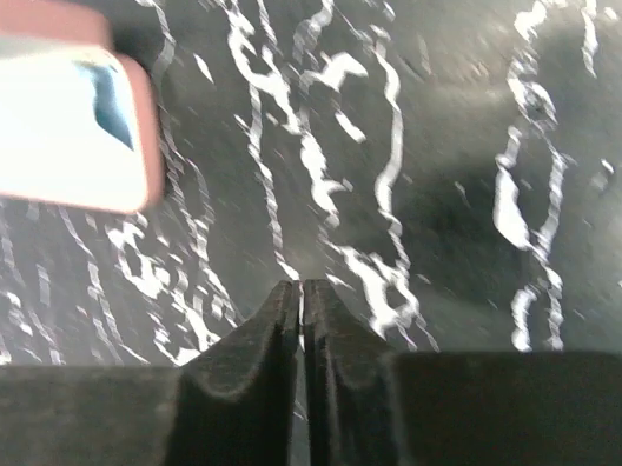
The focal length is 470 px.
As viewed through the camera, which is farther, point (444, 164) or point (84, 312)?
point (84, 312)

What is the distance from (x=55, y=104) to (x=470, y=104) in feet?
0.626

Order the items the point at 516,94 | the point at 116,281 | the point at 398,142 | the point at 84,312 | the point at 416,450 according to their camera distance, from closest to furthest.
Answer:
the point at 416,450, the point at 516,94, the point at 398,142, the point at 116,281, the point at 84,312

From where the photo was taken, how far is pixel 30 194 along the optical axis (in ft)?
0.863

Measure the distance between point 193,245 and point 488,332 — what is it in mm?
137

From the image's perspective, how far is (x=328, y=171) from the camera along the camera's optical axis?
182mm

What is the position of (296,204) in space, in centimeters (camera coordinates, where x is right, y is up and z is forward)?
(-0.6, 1.2, 19.3)

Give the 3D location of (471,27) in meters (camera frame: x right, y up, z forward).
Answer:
(0.051, 0.065, 0.145)

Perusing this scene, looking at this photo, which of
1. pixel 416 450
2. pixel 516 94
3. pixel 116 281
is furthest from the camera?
pixel 116 281

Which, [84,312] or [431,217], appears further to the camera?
[84,312]

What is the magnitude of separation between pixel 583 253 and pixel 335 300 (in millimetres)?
89

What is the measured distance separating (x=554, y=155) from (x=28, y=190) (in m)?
0.264

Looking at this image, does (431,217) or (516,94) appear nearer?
(516,94)

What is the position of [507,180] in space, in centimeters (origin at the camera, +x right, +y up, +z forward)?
(6.6, 1.8, 15.4)

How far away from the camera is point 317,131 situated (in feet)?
0.588

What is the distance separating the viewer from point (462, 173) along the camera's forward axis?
160 mm

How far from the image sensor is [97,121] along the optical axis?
211mm

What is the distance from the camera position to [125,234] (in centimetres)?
24.5

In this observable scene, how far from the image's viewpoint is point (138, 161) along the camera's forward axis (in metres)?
0.206

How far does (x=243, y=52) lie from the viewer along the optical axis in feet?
0.602

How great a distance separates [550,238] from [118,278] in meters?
0.216

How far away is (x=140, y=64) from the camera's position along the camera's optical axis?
20.8cm

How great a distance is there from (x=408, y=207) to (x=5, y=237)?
26.6 cm
